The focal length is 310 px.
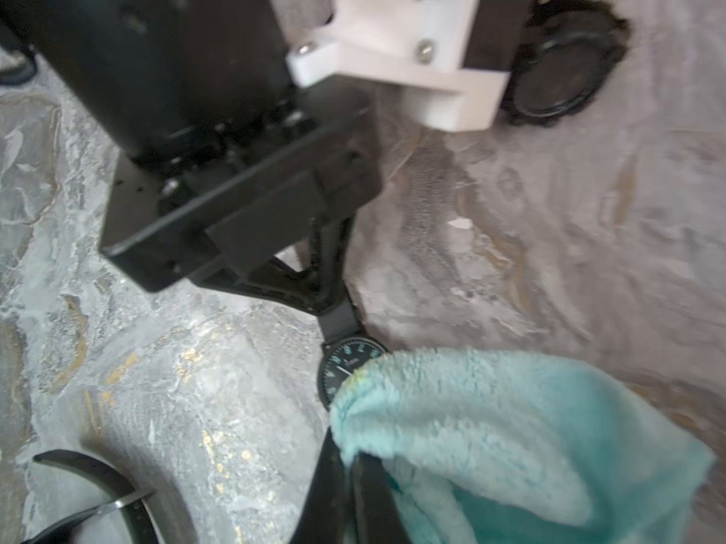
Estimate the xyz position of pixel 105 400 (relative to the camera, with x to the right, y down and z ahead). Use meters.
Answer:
(-0.148, 0.069, 0.169)

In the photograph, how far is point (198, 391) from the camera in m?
0.17

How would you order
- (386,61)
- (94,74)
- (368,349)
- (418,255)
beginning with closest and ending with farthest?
(94,74)
(386,61)
(368,349)
(418,255)

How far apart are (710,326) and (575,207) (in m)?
0.09

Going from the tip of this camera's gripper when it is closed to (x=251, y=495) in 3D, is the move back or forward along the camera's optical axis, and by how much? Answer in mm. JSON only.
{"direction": "forward", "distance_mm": 62}

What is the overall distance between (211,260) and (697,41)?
0.31 m

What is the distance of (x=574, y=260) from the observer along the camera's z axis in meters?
0.18

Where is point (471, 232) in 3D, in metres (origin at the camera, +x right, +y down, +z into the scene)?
(0.063, -0.022, 0.182)

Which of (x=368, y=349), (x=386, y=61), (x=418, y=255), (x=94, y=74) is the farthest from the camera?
(x=418, y=255)

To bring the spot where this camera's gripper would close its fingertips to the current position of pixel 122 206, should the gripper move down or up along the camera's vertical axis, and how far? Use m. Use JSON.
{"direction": "up", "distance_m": 0.064}

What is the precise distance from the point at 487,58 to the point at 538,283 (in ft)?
0.38

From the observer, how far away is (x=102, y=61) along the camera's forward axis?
0.06 meters

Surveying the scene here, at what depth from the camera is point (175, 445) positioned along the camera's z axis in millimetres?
163

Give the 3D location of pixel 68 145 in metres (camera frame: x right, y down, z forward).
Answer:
(-0.207, -0.083, 0.202)

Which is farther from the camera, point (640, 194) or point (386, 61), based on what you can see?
point (640, 194)

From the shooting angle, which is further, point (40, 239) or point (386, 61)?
point (40, 239)

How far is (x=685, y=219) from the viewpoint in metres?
0.18

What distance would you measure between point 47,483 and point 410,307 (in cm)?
22.0

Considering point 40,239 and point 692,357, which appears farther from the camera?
point 40,239

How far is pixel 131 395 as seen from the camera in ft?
0.55

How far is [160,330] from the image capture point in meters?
0.18

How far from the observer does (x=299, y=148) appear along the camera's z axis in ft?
0.22

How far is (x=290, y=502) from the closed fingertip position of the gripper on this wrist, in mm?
95

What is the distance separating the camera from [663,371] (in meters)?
0.16

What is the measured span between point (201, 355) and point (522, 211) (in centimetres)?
20.4

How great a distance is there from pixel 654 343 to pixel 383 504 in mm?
182

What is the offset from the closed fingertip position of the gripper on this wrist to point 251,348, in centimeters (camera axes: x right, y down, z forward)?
(-6.5, -0.9, 7.7)
